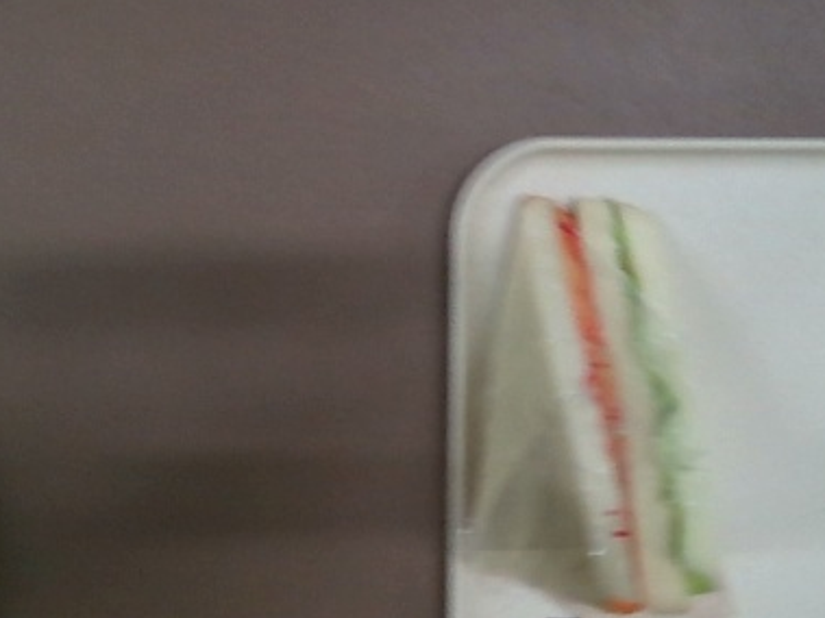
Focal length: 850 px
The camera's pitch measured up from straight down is 9 deg.
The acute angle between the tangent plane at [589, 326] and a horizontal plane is 4 deg.
